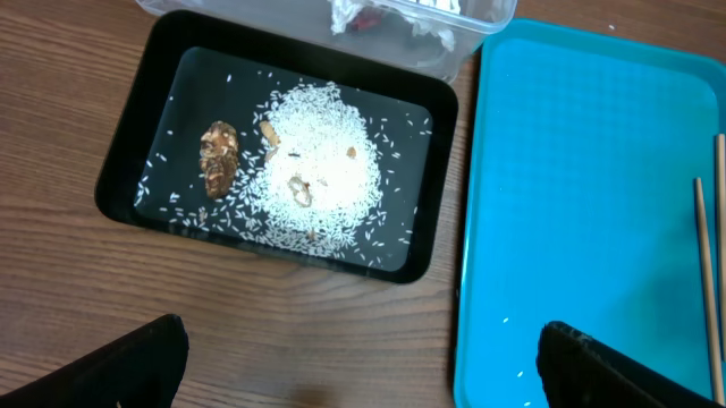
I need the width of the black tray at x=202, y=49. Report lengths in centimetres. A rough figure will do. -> 19 cm
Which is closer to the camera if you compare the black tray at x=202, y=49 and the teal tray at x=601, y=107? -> The black tray
